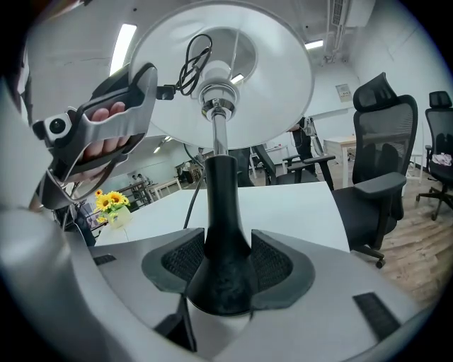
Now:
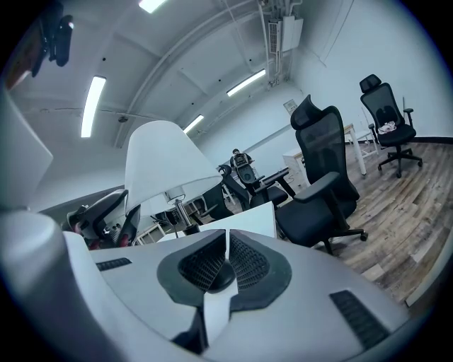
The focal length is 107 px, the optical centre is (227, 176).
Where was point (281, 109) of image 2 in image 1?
[332, 91]
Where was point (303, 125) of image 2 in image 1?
[367, 107]
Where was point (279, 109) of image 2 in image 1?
[330, 90]
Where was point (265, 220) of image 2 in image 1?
[321, 207]
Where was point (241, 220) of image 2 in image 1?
[278, 195]
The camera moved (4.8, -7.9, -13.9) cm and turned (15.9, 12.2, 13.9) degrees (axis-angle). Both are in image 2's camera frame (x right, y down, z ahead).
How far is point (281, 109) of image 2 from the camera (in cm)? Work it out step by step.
Match in image 1: (332, 91)
Lens distortion: too large to triangulate
Depth ~ 323.9 cm
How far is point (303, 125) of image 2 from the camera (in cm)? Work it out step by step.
Match in image 1: (367, 107)
Lens distortion: too large to triangulate
Depth ~ 71.3 cm
